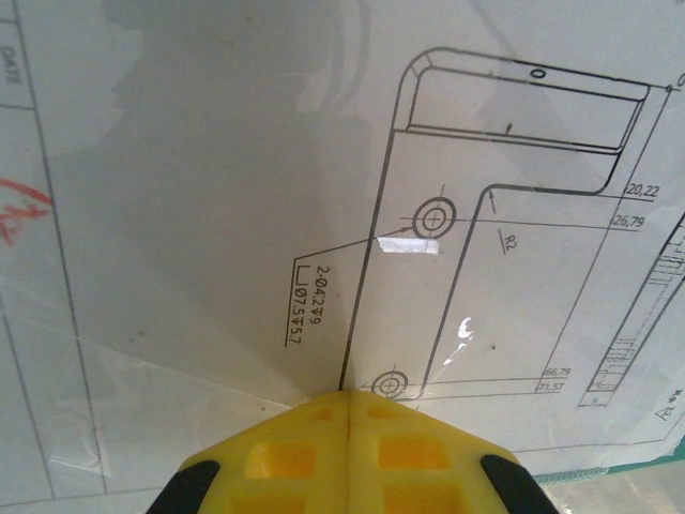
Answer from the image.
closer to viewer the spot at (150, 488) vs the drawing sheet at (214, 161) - the drawing sheet at (214, 161)
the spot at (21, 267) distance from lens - 5.0 cm
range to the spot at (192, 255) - 5.5 cm
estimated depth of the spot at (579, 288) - 7.4 cm
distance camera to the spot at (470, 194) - 6.0 cm
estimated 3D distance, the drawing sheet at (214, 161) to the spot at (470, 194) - 3.5 cm
